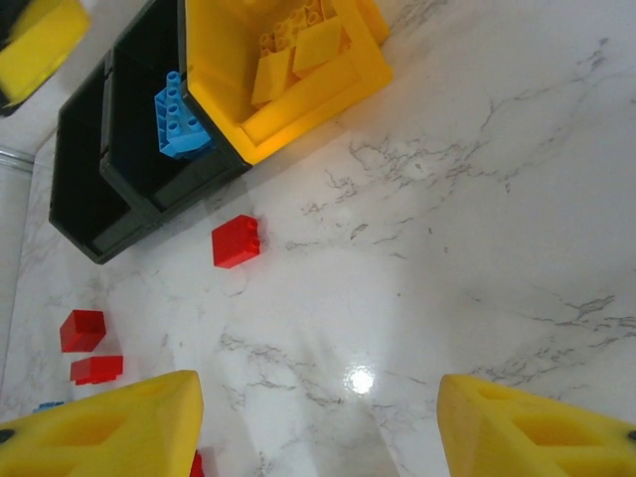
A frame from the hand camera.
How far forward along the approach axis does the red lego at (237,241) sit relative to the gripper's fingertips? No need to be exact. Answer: 20 cm
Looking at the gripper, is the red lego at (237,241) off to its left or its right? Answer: left
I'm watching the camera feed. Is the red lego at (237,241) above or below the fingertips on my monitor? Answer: above
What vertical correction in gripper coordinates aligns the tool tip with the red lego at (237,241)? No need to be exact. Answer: 5 cm down
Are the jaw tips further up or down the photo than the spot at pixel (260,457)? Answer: up
